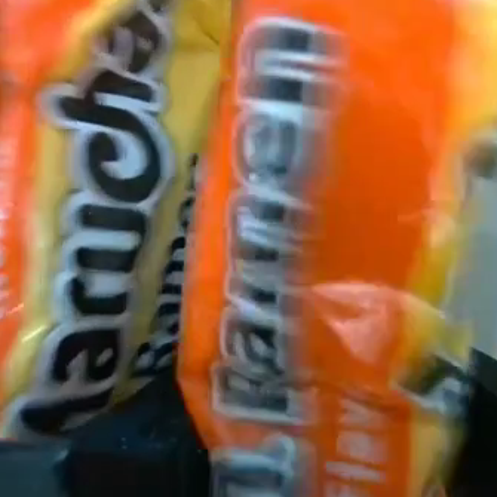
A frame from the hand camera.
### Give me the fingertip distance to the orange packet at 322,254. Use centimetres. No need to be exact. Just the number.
5

